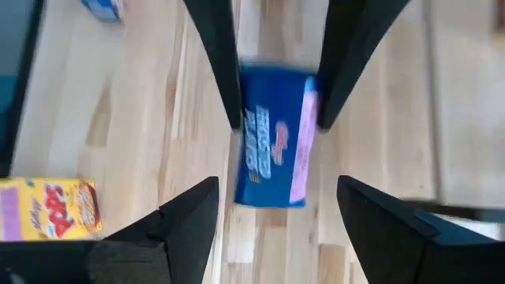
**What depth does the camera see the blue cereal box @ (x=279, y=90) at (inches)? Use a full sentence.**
The depth of the blue cereal box @ (x=279, y=90) is 4 inches.

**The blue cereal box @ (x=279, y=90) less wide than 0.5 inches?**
Nope.

